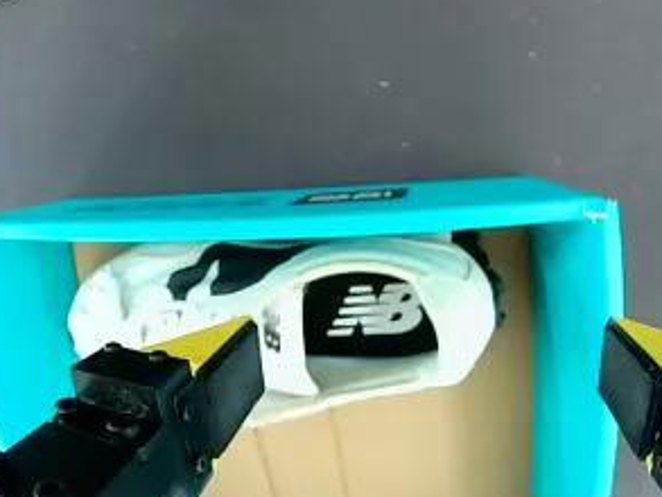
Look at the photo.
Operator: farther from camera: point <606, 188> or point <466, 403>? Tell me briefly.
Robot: Measured from the camera, the farther of point <606, 188> and point <466, 403> is point <466, 403>.
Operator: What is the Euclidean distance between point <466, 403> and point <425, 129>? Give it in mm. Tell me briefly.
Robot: The actual distance between point <466, 403> and point <425, 129> is close to 195 mm.
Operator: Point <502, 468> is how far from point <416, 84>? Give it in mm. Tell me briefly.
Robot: The direct distance between point <416, 84> and point <502, 468> works out to 294 mm.
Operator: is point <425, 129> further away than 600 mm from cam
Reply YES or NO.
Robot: NO.
